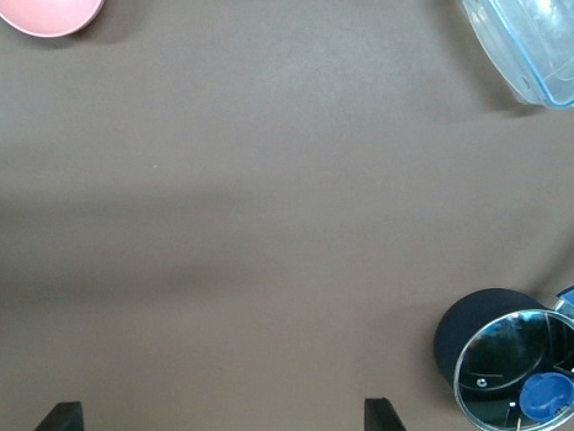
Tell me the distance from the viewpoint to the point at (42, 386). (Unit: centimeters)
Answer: 63.6
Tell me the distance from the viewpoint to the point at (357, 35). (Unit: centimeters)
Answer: 56.7
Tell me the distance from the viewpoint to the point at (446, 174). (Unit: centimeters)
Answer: 60.7
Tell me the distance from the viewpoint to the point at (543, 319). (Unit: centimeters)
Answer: 57.2
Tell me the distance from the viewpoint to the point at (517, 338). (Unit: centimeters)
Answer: 58.9
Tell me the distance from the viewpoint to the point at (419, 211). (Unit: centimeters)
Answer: 61.5
